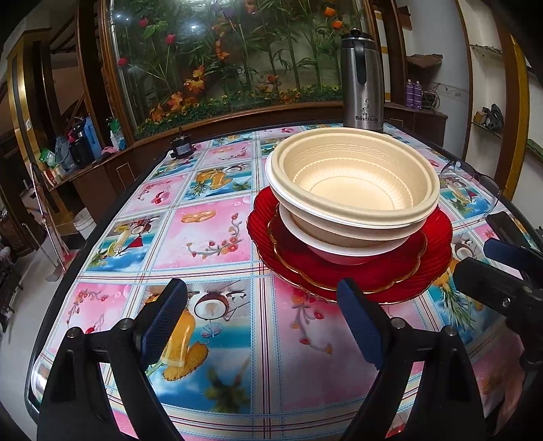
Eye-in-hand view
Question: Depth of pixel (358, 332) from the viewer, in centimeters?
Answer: 8.1

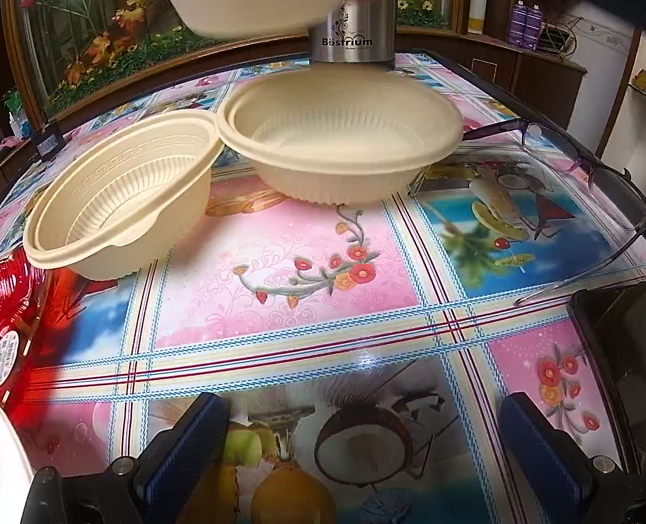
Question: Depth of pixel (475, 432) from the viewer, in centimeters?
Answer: 9.5

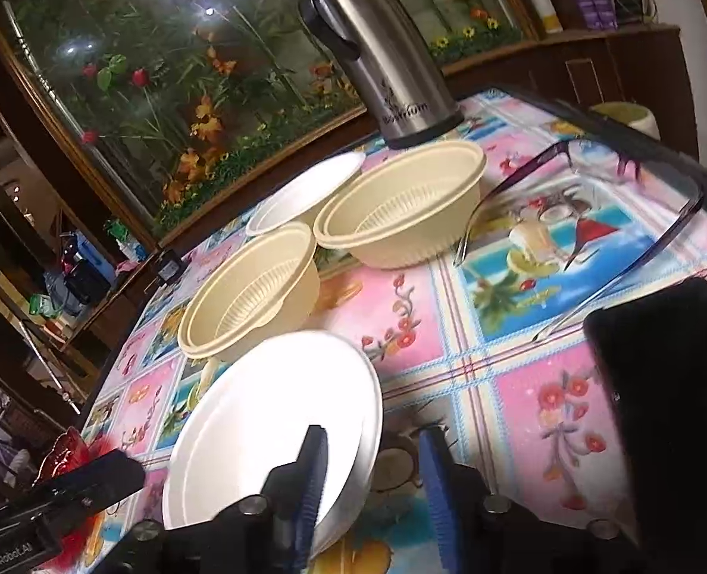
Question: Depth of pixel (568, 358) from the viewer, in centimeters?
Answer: 14.6

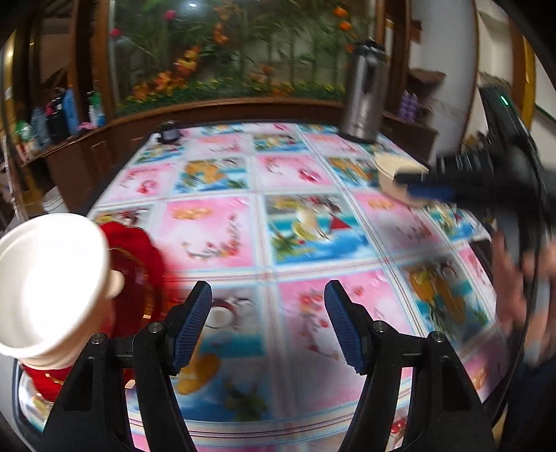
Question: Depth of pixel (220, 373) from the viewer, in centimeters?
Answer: 13.8

